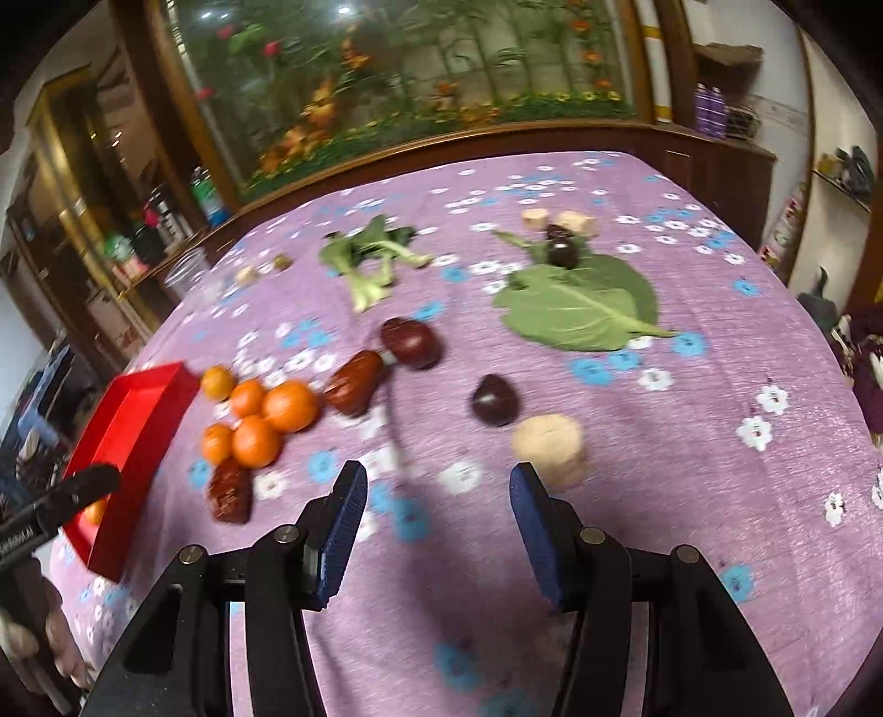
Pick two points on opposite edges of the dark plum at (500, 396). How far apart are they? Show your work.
Actual size ≈ 2.6 cm
Endpoints: (483, 422), (510, 382)
Size in pixels = √((510 − 483)² + (422 − 382)²) = 48 px
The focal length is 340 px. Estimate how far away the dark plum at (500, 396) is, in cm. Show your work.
Depth = focal length × actual size / size in pixels = 340 × 2.6 / 48 = 18.4 cm
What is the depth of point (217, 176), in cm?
108.1
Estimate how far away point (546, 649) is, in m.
0.10
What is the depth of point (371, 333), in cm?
26.3
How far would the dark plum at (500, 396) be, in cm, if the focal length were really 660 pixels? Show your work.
Depth = focal length × actual size / size in pixels = 660 × 2.6 / 48 = 35.8 cm
